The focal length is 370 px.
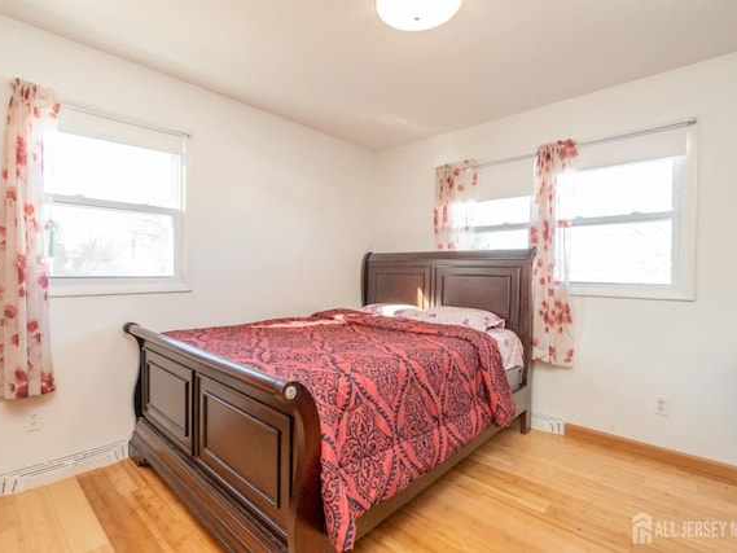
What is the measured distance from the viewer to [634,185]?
8.92ft

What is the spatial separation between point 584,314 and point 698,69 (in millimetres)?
1704

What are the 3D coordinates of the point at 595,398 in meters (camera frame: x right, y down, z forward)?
(1.65, 0.89, 2.80)

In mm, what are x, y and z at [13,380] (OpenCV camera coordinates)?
(-1868, 545, 1896)

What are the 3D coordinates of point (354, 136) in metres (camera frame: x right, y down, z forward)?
(-0.15, -1.40, 3.75)

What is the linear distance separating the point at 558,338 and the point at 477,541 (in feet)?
5.49

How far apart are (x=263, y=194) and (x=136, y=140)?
3.25 ft

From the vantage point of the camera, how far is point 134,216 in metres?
2.49

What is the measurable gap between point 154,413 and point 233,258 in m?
1.24

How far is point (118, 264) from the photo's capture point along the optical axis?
242cm

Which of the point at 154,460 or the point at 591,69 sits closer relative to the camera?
the point at 154,460

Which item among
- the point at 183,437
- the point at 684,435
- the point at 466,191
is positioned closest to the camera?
the point at 183,437

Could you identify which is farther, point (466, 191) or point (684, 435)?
point (466, 191)

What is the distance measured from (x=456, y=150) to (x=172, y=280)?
270 cm

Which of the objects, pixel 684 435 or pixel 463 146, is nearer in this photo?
pixel 684 435

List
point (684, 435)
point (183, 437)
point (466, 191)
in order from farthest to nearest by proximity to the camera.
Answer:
point (466, 191) → point (684, 435) → point (183, 437)

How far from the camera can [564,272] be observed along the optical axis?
2850 mm

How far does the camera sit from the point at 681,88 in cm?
249

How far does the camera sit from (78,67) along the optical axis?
2.18m

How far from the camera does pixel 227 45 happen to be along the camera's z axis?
7.22 feet

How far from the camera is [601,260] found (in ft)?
9.33

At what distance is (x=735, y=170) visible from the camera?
2.33 m

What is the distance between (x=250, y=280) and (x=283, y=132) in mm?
1342
